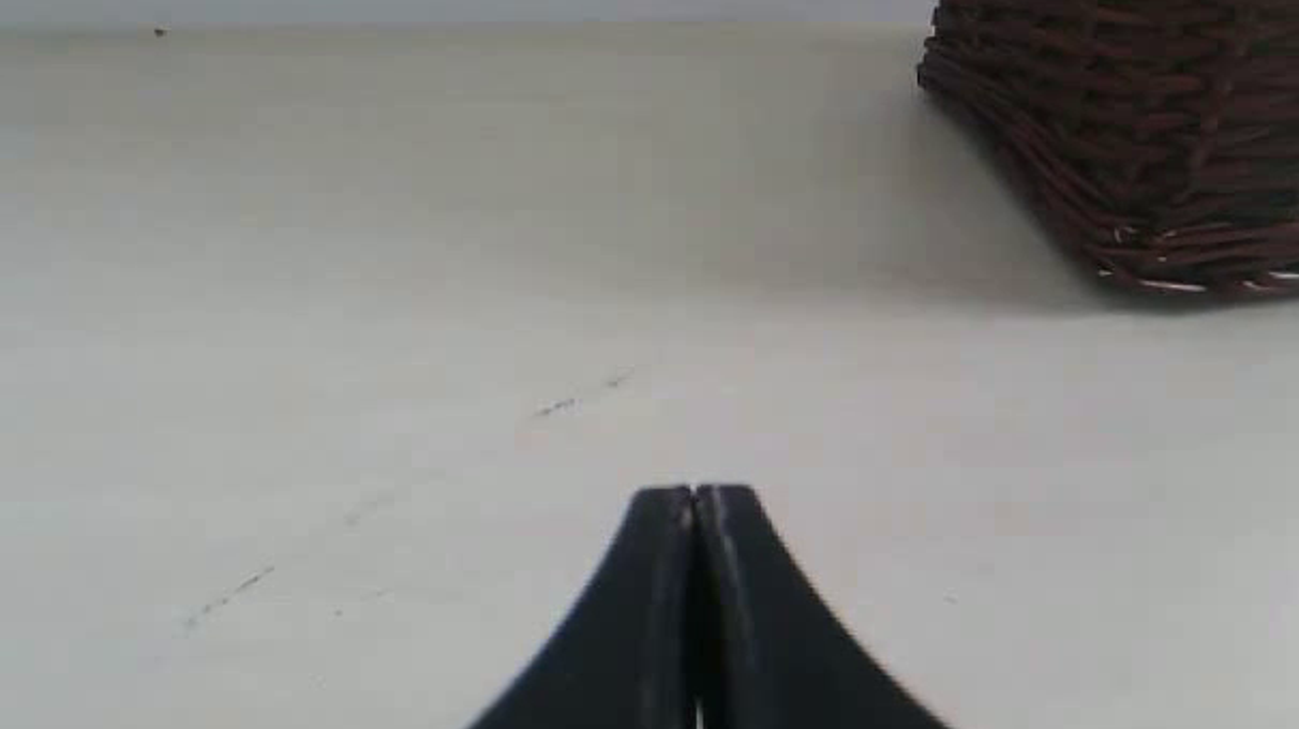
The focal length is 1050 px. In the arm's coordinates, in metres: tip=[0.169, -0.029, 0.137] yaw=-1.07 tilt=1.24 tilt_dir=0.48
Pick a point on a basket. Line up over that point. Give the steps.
Basket: at (1169, 31)
Where the gripper would land: below the image
Error right in the image ≈ 0.180 m
Error up in the image ≈ 0.287 m
Image right, in the arm's axes = (cos(yaw), sin(yaw)) = (cos(-1.07), sin(-1.07)) = (0.480, -0.877)
Image up, in the arm's axes = (-sin(yaw), cos(yaw)) = (0.877, 0.480)
Move = error right · image right + error up · image up = 0.180 · (0.480, -0.877) + 0.287 · (0.877, 0.480) = (0.338, -0.020) m
Target = tip + move = (0.169, -0.029) + (0.338, -0.020) = (0.507, -0.049) m
Distance to move = √(0.338² + (-0.020)²) = 0.339 m
Lined up already (within 0.02 m)? 0.339 ≥ 0.02, so no
